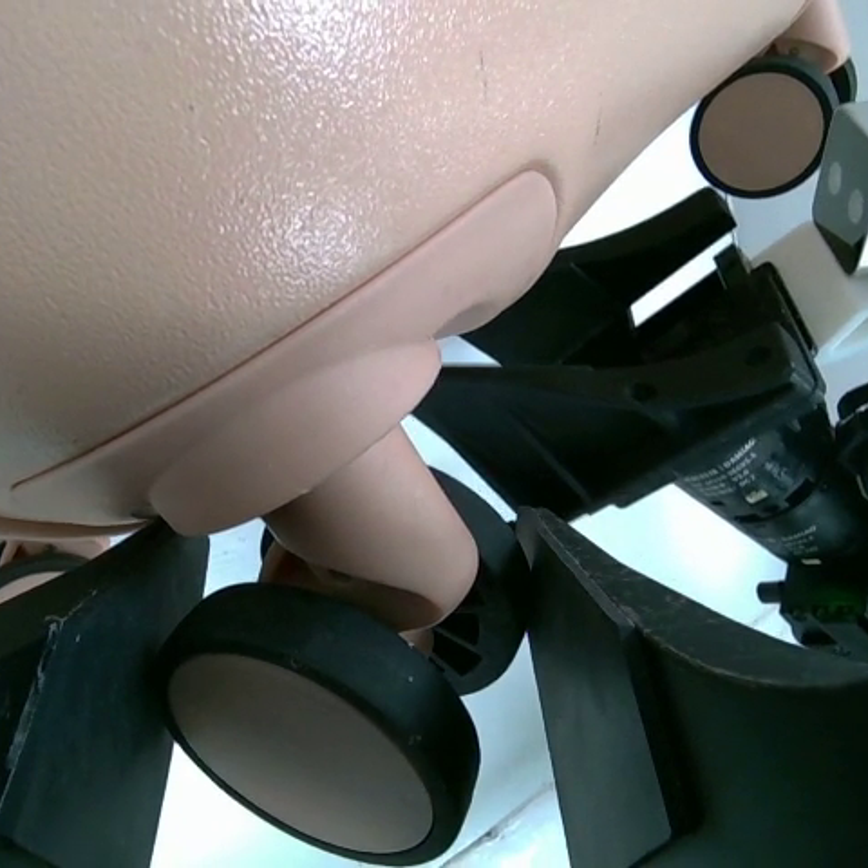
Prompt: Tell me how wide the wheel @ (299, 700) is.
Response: roughly 55 millimetres

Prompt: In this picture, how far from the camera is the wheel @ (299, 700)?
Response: roughly 110 millimetres

